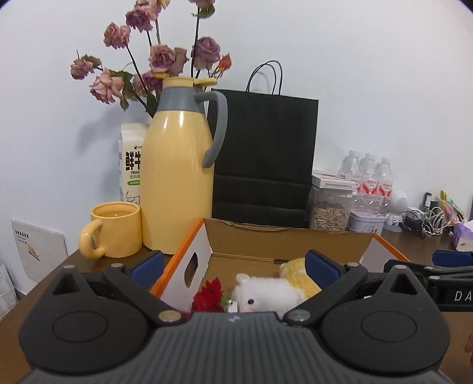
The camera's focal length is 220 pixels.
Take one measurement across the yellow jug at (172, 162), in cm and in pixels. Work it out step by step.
True size ≈ 12.8 cm
Edges: (141, 157), (213, 170)
Size in pixels = √((213 - 141)² + (170 - 157)²) = 73 px
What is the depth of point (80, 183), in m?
0.612
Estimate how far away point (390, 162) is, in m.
0.600
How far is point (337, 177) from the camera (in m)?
0.487
